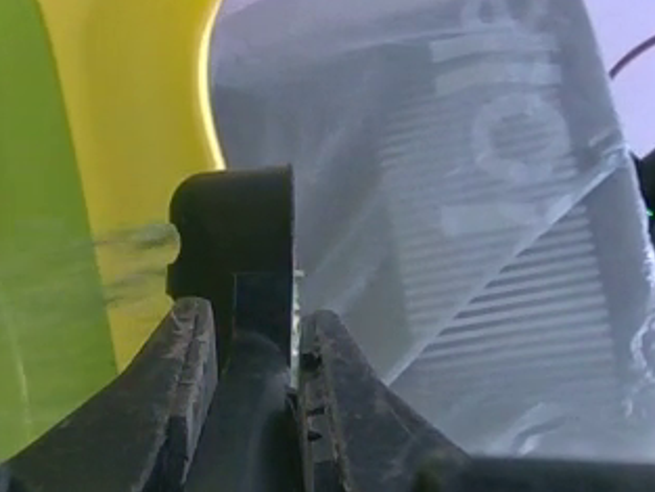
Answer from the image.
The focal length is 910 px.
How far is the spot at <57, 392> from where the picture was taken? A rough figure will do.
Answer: 361 millimeters
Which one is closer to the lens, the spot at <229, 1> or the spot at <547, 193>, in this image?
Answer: the spot at <547, 193>
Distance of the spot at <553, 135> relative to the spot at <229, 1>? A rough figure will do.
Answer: 594 millimeters
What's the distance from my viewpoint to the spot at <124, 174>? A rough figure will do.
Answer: 341 millimeters
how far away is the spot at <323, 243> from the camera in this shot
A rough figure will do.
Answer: 398 millimeters
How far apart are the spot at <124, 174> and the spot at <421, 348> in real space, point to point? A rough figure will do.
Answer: 144 millimeters
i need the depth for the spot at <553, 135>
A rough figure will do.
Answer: 386 millimeters
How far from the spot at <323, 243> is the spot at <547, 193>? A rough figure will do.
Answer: 97 millimeters
